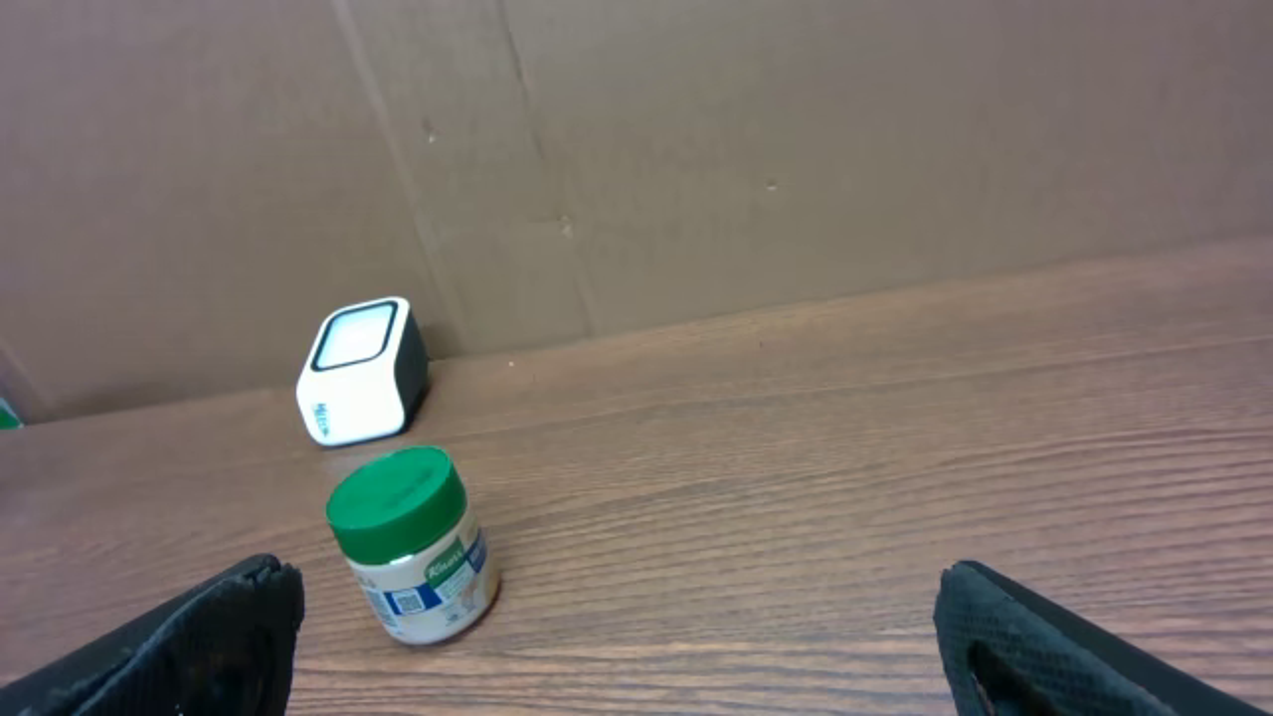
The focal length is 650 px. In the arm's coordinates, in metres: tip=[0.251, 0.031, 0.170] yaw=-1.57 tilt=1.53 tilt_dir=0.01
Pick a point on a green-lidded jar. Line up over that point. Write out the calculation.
Green-lidded jar: pixel (400, 516)
Spot straight below the gripper: below the image
Error right in the image ~ -0.135 m
Error up in the image ~ 0.167 m
Image right, in the arm's axes = (cos(yaw), sin(yaw)) = (cos(-1.57), sin(-1.57)) = (0.001, -1.000)
Image up, in the arm's axes = (-sin(yaw), cos(yaw)) = (1.000, 0.001)
Move = error right * image right + error up * image up = -0.135 * (0.001, -1.000) + 0.167 * (1.000, 0.001) = (0.167, 0.135) m
New position = tip + move = (0.251, 0.031) + (0.167, 0.135) = (0.418, 0.166) m
Distance to move = sqrt(0.167**2 + 0.135**2) = 0.215 m
Lined up before moving (within 0.02 m)? 0.215 >= 0.02, so no
